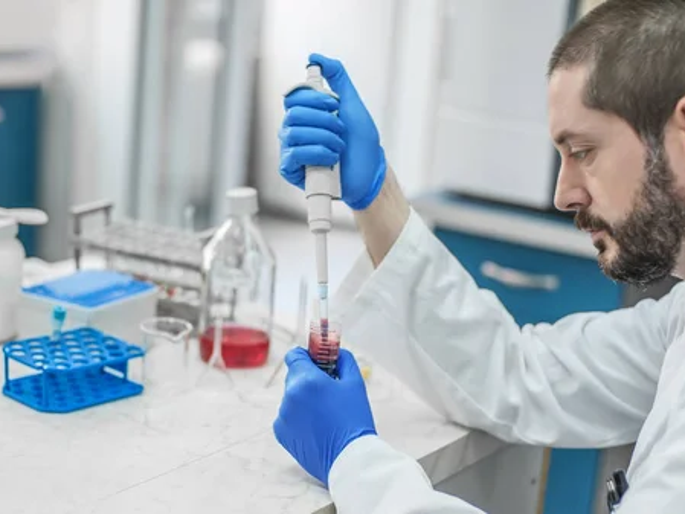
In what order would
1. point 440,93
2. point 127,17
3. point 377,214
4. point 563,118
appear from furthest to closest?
1. point 127,17
2. point 440,93
3. point 377,214
4. point 563,118

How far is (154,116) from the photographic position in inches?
129

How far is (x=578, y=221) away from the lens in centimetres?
133

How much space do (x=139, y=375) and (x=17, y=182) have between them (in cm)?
179

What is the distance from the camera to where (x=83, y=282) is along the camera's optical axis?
162 cm

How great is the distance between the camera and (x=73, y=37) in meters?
3.24

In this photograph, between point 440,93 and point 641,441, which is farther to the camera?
point 440,93

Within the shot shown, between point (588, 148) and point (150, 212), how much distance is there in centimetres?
224

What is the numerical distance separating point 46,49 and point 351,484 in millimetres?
2250

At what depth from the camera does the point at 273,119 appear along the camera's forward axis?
378cm

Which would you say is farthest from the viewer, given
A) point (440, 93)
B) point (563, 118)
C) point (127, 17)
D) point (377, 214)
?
point (127, 17)

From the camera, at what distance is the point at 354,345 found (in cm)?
155

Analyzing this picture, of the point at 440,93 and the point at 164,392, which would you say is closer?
the point at 164,392

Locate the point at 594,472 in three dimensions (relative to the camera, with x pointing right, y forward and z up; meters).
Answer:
(0.50, 2.38, -0.43)

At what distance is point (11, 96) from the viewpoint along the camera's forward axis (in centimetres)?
307

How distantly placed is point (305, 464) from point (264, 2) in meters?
2.55

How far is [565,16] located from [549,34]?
5cm

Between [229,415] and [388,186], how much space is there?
0.35 m

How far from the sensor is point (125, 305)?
1.58 metres

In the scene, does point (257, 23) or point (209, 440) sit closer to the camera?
point (209, 440)

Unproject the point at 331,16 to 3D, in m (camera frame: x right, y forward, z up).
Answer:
(-0.03, 3.48, 0.70)

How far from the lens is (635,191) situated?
1.24 metres

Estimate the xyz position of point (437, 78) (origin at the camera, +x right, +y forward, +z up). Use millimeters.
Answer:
(213, 2707, 402)
